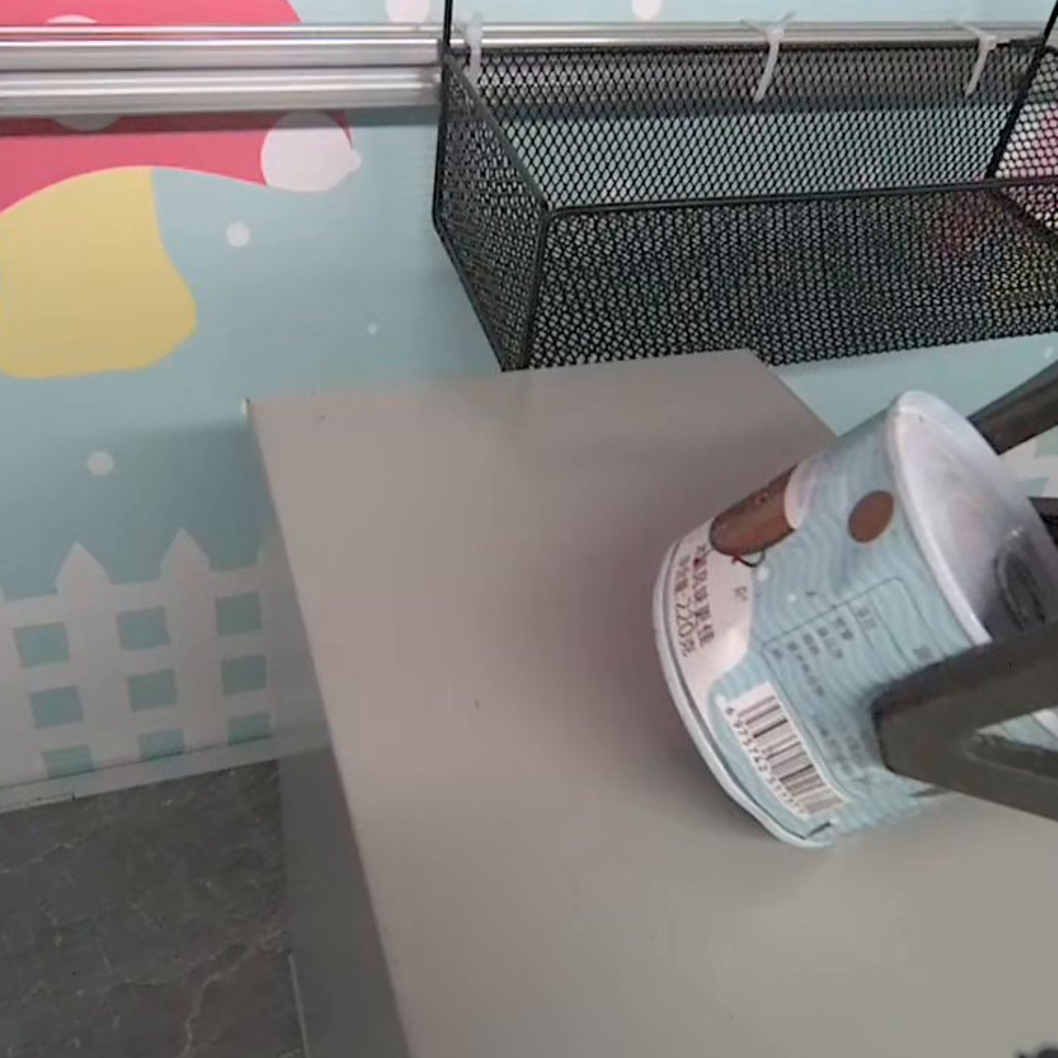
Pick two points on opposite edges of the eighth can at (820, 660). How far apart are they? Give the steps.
Real size ≈ 8.9 cm
Endpoints: (695, 742), (1040, 520)
Apparent size = √((1040 - 695)² + (742 - 520)²) = 410 px
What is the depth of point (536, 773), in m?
0.25
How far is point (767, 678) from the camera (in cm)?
20.5
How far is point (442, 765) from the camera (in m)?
0.24
